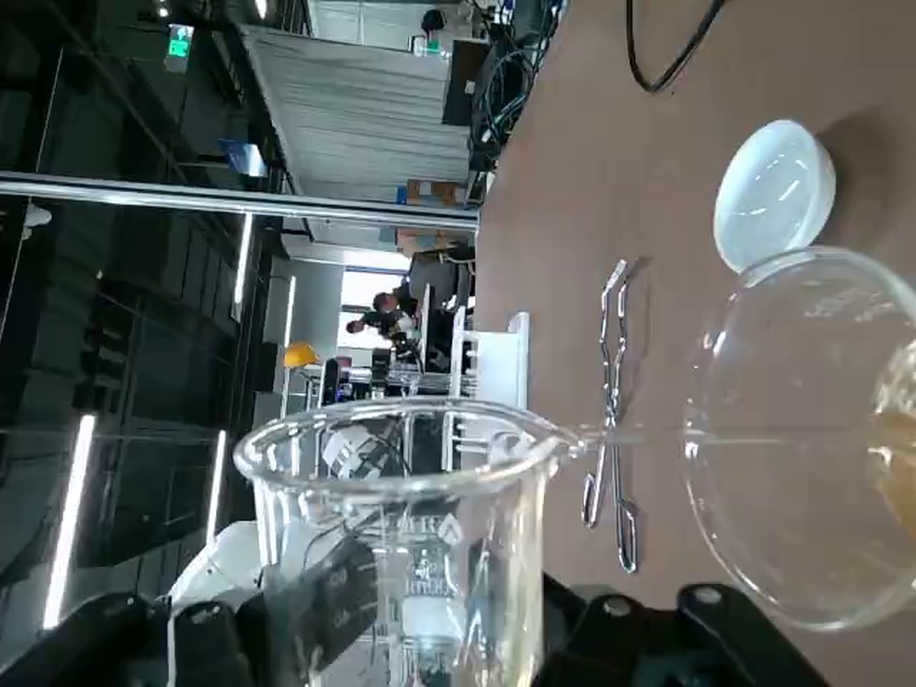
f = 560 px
1. How wide does the little white dish at (775, 201) measure, in cm? Use a full sentence.
In reality, the little white dish at (775, 201) is 6.0cm wide.
2. Quick one: depth of the little white dish at (775, 201), in cm? Use a full sentence.
Judging by eye, the little white dish at (775, 201) is 24.6cm from the camera.
